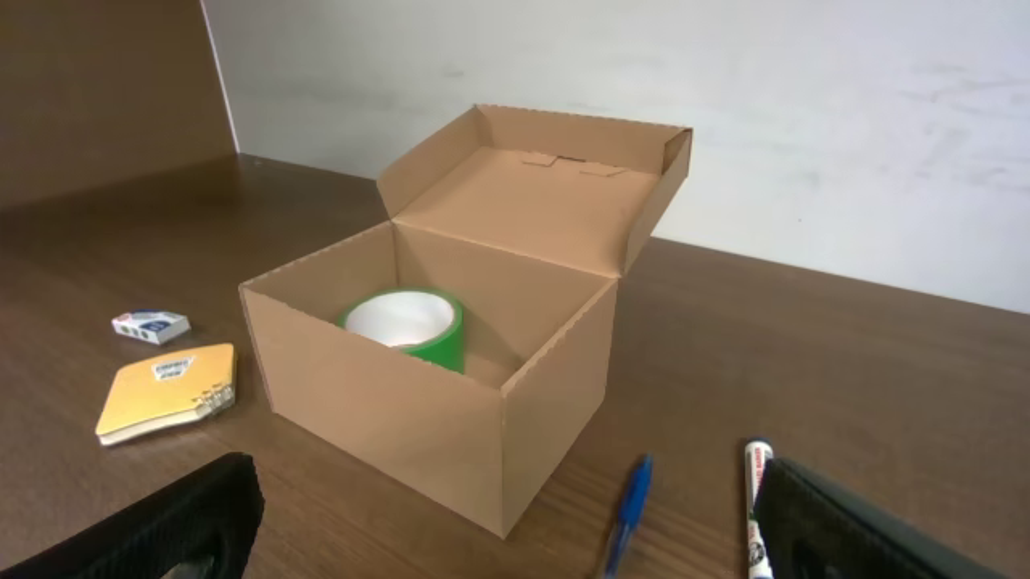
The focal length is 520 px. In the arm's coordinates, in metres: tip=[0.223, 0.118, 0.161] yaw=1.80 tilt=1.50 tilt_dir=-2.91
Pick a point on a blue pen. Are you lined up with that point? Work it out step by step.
Blue pen: pixel (631, 509)
Going straight down, the gripper lands: below the picture
Error right in the picture ≈ 0.065 m
Error up in the picture ≈ 0.129 m
Picture right, in the arm's axes = (cos(yaw), sin(yaw)) = (cos(1.80), sin(1.80)) = (-0.227, 0.974)
Picture up, in the arm's axes = (-sin(yaw), cos(yaw)) = (-0.974, -0.227)
Move = error right × picture right + error up × picture up = 0.065 × (-0.227, 0.974) + 0.129 × (-0.974, -0.227) = (-0.140, 0.034) m
New position = tip + move = (0.223, 0.118) + (-0.140, 0.034) = (0.083, 0.152) m
Length of the move = √((-0.140)² + 0.034²) = 0.144 m
Lined up (within 0.02 m)? 0.144 ≥ 0.02, so no
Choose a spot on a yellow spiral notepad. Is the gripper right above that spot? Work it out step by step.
Yellow spiral notepad: pixel (169, 388)
Going straight down, the gripper lands: below the picture
Error right in the picture ≈ -0.242 m
Error up in the picture ≈ 0.217 m
Picture right, in the arm's axes = (cos(yaw), sin(yaw)) = (cos(1.80), sin(1.80)) = (-0.227, 0.974)
Picture up, in the arm's axes = (-sin(yaw), cos(yaw)) = (-0.974, -0.227)
Move = error right × picture right + error up × picture up = -0.242 × (-0.227, 0.974) + 0.217 × (-0.974, -0.227) = (-0.156, -0.285) m
New position = tip + move = (0.223, 0.118) + (-0.156, -0.285) = (0.067, -0.167) m
Length of the move = √((-0.156)² + (-0.285)²) = 0.325 m
Lined up (within 0.02 m)? 0.325 ≥ 0.02, so no
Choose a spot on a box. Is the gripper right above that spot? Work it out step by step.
Box: pixel (527, 195)
Going straight down, the gripper lands: below the picture
Error right in the picture ≈ 0.010 m
Error up in the picture ≈ 0.337 m
Picture right, in the arm's axes = (cos(yaw), sin(yaw)) = (cos(1.80), sin(1.80)) = (-0.227, 0.974)
Picture up, in the arm's axes = (-sin(yaw), cos(yaw)) = (-0.974, -0.227)
Move = error right × picture right + error up × picture up = 0.010 × (-0.227, 0.974) + 0.337 × (-0.974, -0.227) = (-0.331, -0.067) m
New position = tip + move = (0.223, 0.118) + (-0.331, -0.067) = (-0.108, 0.051) m
Length of the move = √((-0.331)² + (-0.067)²) = 0.338 m
Lined up (within 0.02 m)? 0.338 ≥ 0.02, so no
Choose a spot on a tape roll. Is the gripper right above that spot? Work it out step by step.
Tape roll: pixel (409, 319)
Going straight down, the gripper lands: below the picture
Error right in the picture ≈ -0.077 m
Error up in the picture ≈ 0.258 m
Picture right, in the arm's axes = (cos(yaw), sin(yaw)) = (cos(1.80), sin(1.80)) = (-0.227, 0.974)
Picture up, in the arm's axes = (-sin(yaw), cos(yaw)) = (-0.974, -0.227)
Move = error right × picture right + error up × picture up = -0.077 × (-0.227, 0.974) + 0.258 × (-0.974, -0.227) = (-0.234, -0.134) m
New position = tip + move = (0.223, 0.118) + (-0.234, -0.134) = (-0.011, -0.016) m
Length of the move = √((-0.234)² + (-0.134)²) = 0.270 m
Lined up (within 0.02 m)? 0.270 ≥ 0.02, so no
